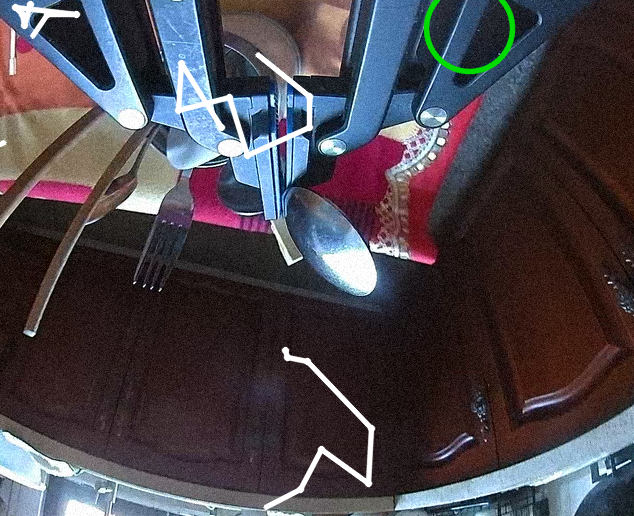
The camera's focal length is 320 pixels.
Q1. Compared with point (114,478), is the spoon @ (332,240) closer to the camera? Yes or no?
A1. yes

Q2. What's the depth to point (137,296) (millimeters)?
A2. 907 mm

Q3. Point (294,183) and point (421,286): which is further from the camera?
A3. point (421,286)

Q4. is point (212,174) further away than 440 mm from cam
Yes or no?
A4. no

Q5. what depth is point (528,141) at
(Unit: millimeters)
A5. 626 mm

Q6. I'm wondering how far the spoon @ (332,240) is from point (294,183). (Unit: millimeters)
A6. 24 mm

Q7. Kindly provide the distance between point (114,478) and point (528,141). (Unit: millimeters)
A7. 1290 mm

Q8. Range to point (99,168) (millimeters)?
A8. 259 mm

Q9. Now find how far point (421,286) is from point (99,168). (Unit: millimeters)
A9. 956 mm

